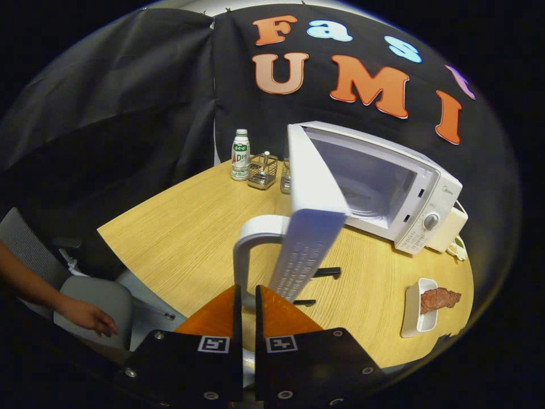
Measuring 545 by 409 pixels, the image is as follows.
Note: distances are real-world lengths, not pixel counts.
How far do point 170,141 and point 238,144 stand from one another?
469 millimetres

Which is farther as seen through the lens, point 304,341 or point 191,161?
point 191,161

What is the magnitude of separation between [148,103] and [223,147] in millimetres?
585

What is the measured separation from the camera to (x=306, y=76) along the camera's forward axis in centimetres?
65.4

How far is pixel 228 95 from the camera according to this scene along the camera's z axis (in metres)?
0.858

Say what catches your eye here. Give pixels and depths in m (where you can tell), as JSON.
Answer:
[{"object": "wire caddy", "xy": [263, 170]}, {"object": "beige box", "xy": [451, 228]}, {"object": "small white rectangular dish", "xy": [416, 321]}, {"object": "white microwave", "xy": [410, 193]}, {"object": "wooden table", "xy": [172, 238], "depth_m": 0.373}, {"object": "white handle", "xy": [246, 249]}]

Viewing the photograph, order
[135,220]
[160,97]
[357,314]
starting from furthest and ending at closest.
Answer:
[160,97] → [135,220] → [357,314]

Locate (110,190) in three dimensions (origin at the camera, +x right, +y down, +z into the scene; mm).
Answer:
(-705, -85, 588)

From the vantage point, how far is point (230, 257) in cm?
35.3

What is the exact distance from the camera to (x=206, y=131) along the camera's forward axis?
0.944 metres

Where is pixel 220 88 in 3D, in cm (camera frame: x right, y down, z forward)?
(-26.3, -76.3, 83.5)

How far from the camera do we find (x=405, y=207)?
1.170 ft

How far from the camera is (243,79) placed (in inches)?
30.25

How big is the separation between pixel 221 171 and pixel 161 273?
0.489 metres

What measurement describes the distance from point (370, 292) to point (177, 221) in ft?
1.609

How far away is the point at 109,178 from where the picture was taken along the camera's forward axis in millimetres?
565

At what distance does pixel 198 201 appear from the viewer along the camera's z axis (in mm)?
514

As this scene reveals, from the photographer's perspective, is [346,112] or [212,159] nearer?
[346,112]
